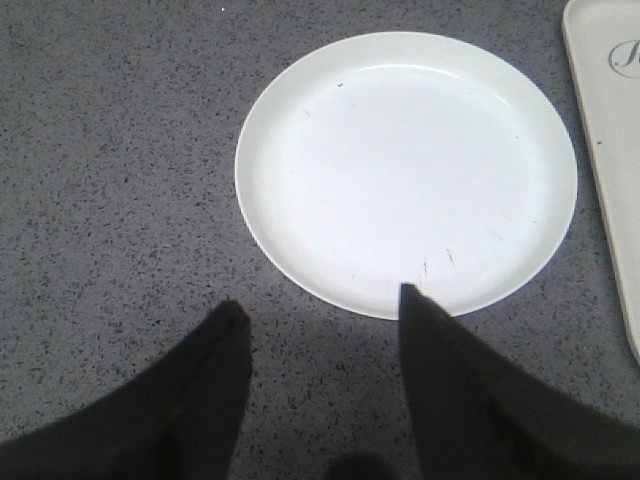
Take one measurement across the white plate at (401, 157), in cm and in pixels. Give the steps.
Physical span ≈ 18.2 cm
Edges: (236, 185), (574, 163)
Span in pixels = √((574 − 236)² + (185 − 163)²) = 339 px
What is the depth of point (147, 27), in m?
0.35
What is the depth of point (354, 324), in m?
0.25
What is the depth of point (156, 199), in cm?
29.1
